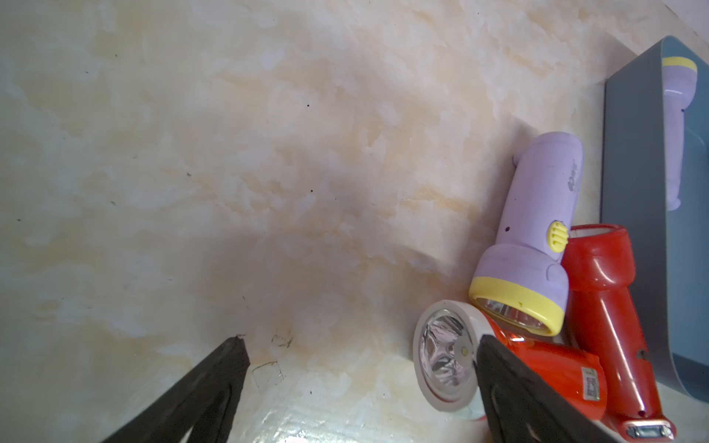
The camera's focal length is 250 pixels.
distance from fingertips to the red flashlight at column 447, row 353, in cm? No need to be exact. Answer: 5 cm
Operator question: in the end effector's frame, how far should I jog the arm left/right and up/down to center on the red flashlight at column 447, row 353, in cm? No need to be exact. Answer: right: 4 cm, down: 2 cm
